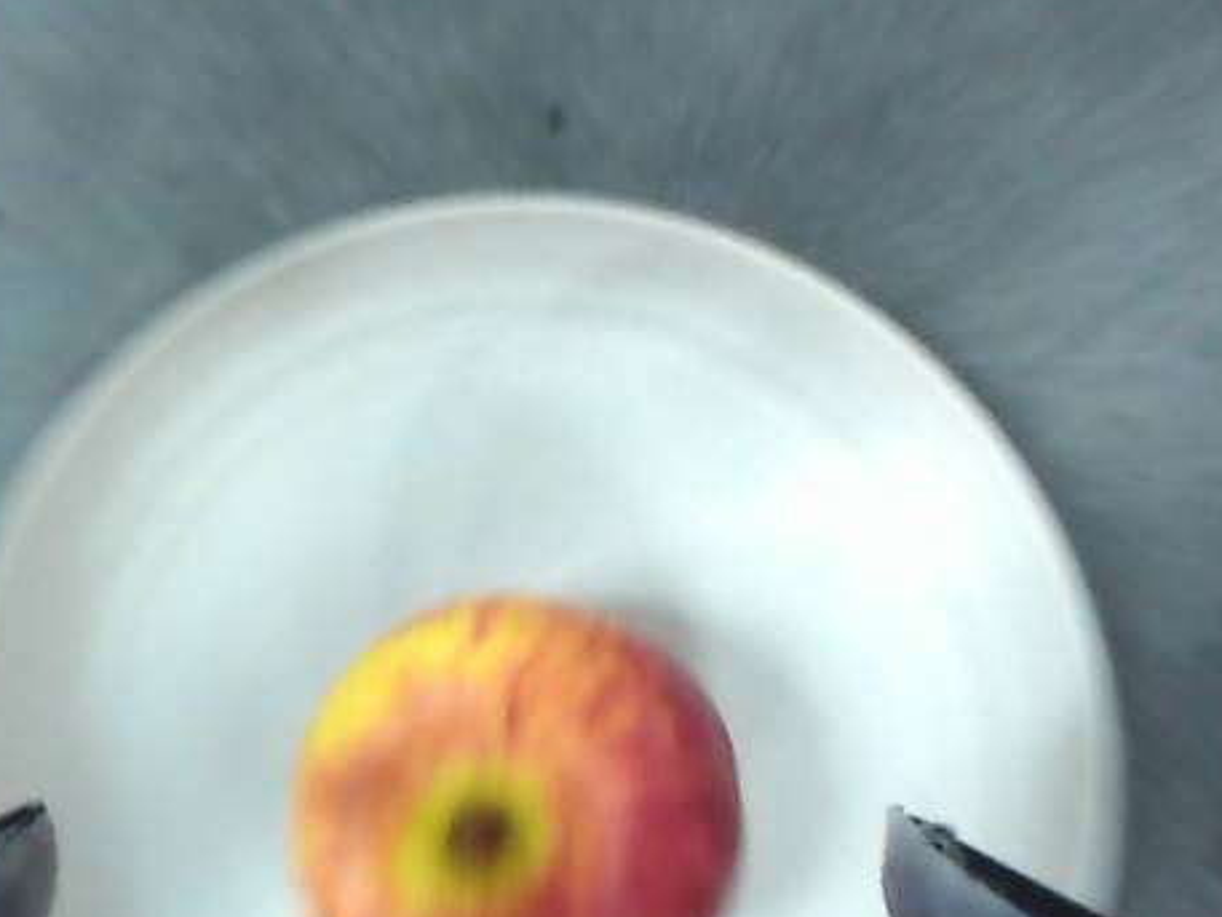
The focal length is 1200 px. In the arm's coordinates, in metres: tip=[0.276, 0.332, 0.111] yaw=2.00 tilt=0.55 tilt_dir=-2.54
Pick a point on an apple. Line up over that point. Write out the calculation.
Apple: pixel (517, 811)
Going straight down, the gripper lands at: (517, 833)
Gap right in the picture ≈ -0.001 m
Gap up in the picture ≈ 0.004 m
Picture right, in the arm's axes = (cos(yaw), sin(yaw)) = (cos(2.00), sin(2.00)) = (-0.416, 0.909)
Picture up, in the arm's axes = (-sin(yaw), cos(yaw)) = (-0.909, -0.416)
Move = gap right × picture right + gap up × picture up = -0.001 × (-0.416, 0.909) + 0.004 × (-0.909, -0.416) = (-0.003, -0.003) m
Target = tip + move = (0.276, 0.332) + (-0.003, -0.003) = (0.273, 0.329) m
Length of the move = √((-0.003)² + (-0.003)²) = 0.004 m
Lined up before moving (within 0.02 m)? 0.004 < 0.02, so yes
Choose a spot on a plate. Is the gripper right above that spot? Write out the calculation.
Plate: pixel (771, 450)
Going straight down, the gripper lands at: (517, 833)
Gap right in the picture ≈ 0.042 m
Gap up in the picture ≈ 0.071 m
Picture right, in the arm's axes = (cos(yaw), sin(yaw)) = (cos(2.00), sin(2.00)) = (-0.416, 0.909)
Picture up, in the arm's axes = (-sin(yaw), cos(yaw)) = (-0.909, -0.416)
Move = gap right × picture right + gap up × picture up = 0.042 × (-0.416, 0.909) + 0.071 × (-0.909, -0.416) = (-0.082, 0.009) m
Target = tip + move = (0.276, 0.332) + (-0.082, 0.009) = (0.194, 0.341) m
Length of the move = √((-0.082)² + 0.009²) = 0.082 m
Lined up (within 0.02 m)? 0.082 ≥ 0.02, so no
